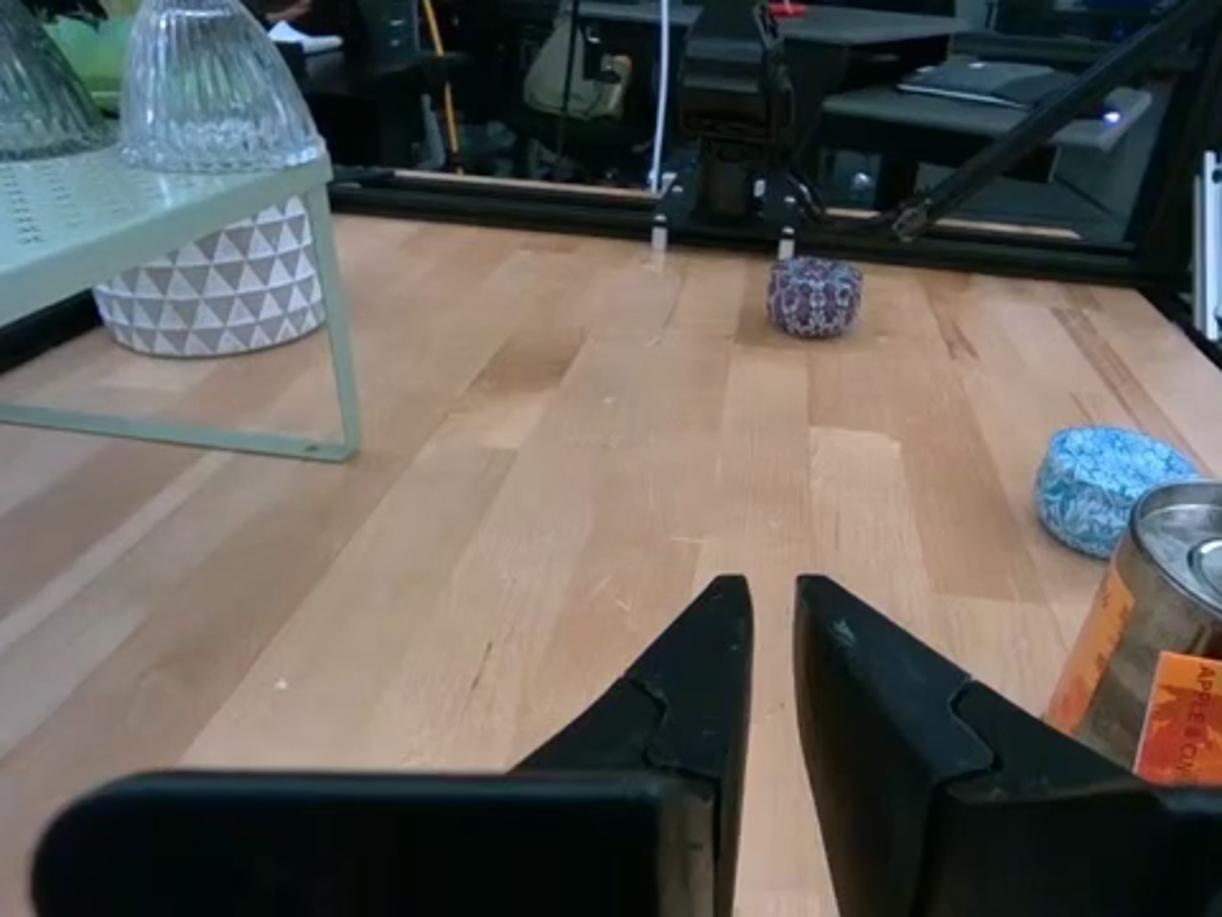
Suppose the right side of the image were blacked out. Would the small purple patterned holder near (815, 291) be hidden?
yes
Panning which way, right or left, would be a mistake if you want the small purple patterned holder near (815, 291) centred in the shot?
left
